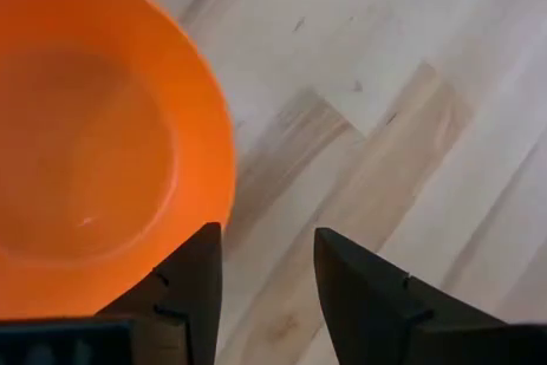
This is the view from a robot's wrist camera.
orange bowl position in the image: <34, 148>
